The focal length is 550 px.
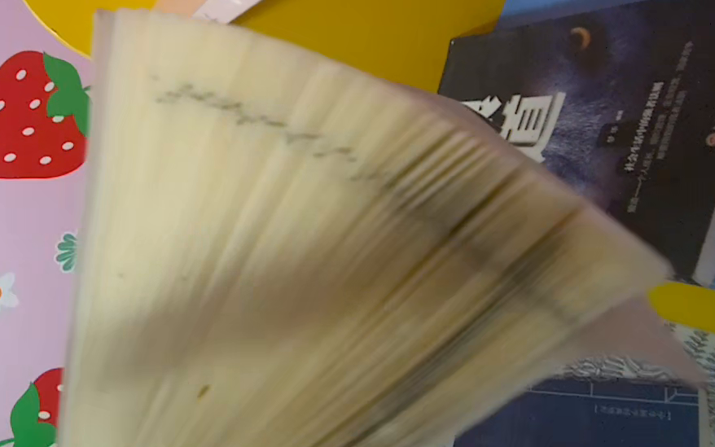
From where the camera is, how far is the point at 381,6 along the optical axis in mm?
452

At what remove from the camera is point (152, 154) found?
0.285 ft

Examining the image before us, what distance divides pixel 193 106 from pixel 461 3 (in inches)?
17.48

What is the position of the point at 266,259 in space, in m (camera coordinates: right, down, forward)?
(-0.015, 0.005, 0.088)

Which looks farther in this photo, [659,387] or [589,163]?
[659,387]

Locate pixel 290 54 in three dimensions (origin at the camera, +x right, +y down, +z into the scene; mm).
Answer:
(-10, -24, 82)

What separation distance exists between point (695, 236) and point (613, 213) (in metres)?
0.04

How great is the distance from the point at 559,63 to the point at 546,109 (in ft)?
0.10

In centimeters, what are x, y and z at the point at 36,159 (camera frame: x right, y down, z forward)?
(-43.5, -8.1, 66.1)

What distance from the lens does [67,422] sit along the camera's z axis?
0.313ft

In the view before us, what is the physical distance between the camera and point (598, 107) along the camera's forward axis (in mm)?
378

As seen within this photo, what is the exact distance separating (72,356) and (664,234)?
30.0 centimetres

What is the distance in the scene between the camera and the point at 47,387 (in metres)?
0.68

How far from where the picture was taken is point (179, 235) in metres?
0.09

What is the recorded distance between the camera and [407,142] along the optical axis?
8.3cm

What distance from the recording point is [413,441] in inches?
3.59

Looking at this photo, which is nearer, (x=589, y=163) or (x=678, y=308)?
(x=589, y=163)

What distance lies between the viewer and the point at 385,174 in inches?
3.33

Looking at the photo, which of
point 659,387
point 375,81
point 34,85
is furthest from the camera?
point 34,85

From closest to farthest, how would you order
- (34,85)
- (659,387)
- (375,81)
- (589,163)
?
(375,81) → (589,163) → (659,387) → (34,85)

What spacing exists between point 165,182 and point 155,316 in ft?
0.07

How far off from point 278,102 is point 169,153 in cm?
2.0

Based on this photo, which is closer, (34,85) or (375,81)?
(375,81)
